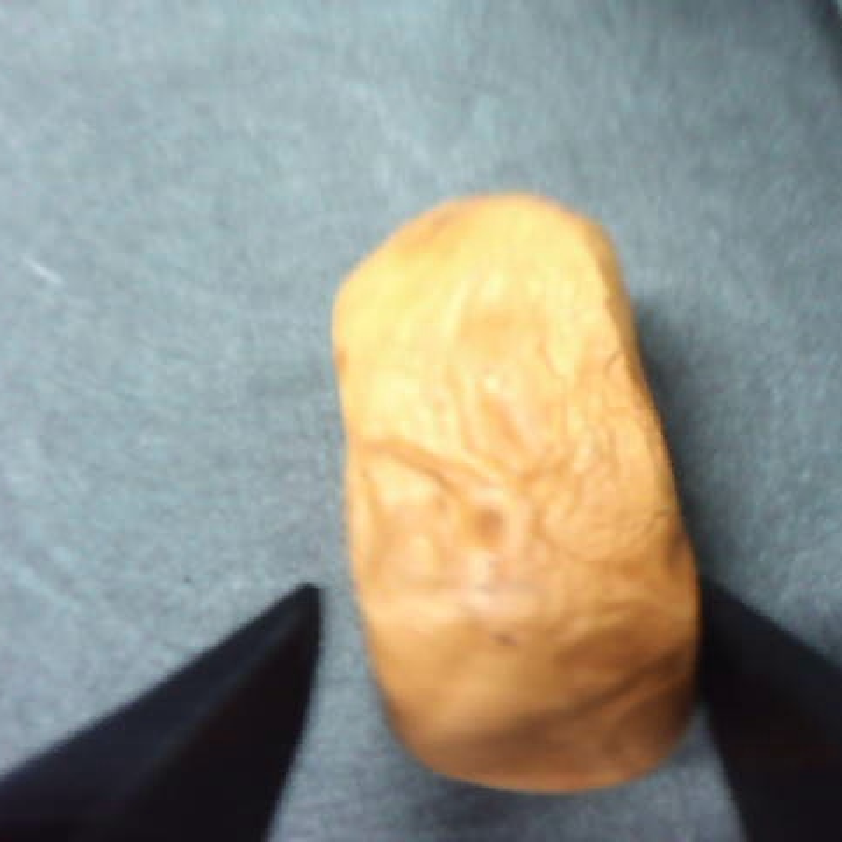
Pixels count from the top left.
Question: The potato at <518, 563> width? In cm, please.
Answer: 4.6 cm

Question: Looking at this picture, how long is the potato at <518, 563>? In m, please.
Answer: 0.087 m

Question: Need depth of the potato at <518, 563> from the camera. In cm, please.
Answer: 10.3 cm

